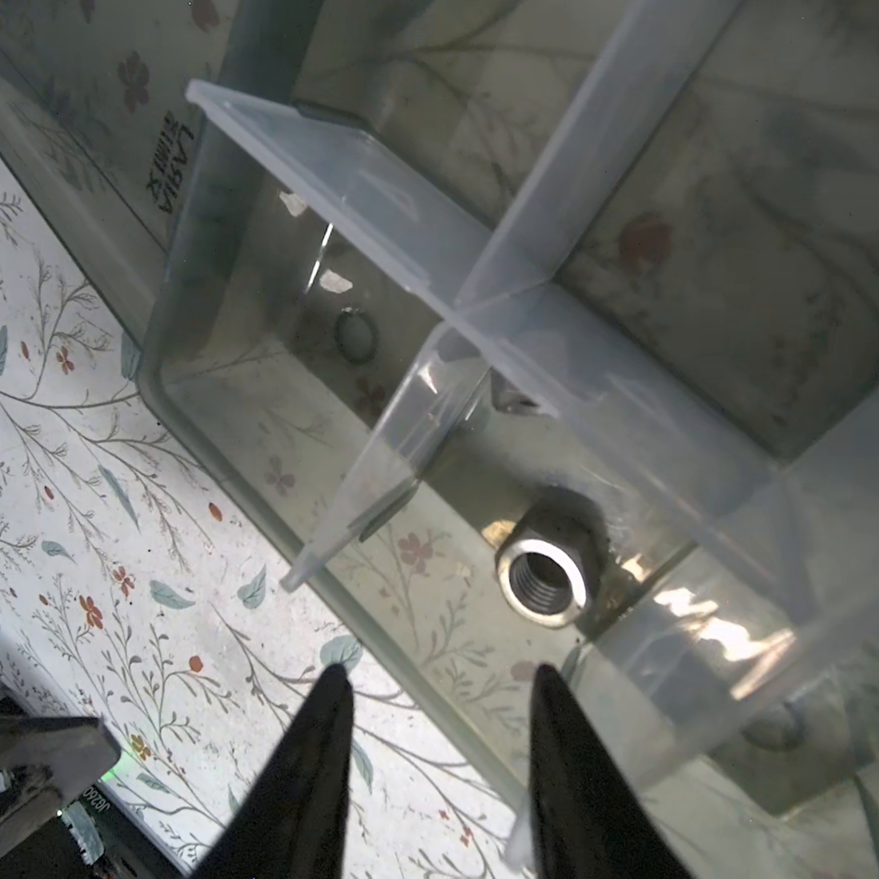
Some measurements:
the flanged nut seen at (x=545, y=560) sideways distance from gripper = 2.9 centimeters right
